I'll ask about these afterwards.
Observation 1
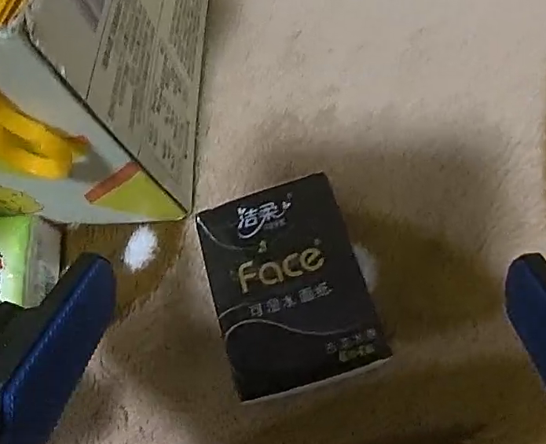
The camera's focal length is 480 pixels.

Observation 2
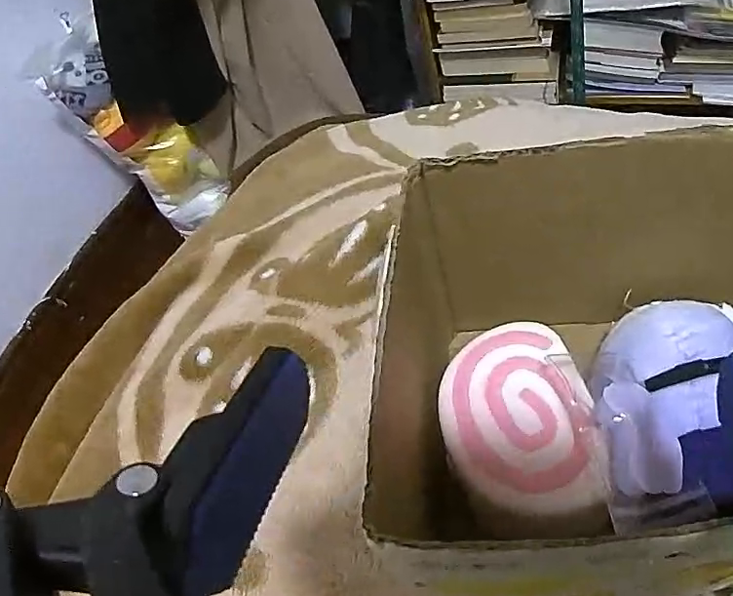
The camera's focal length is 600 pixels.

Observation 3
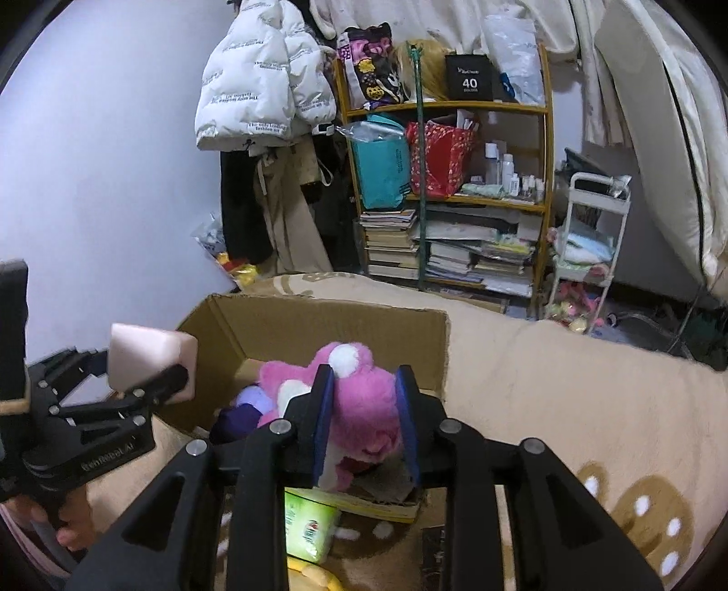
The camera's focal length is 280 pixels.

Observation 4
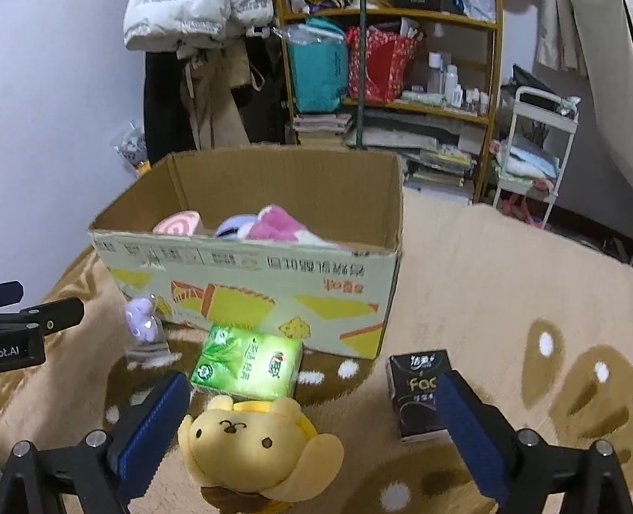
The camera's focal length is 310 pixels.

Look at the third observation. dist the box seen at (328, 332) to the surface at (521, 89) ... 891 millimetres
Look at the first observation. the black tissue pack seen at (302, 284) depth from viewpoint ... 147 millimetres
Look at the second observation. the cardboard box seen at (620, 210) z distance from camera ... 224 millimetres
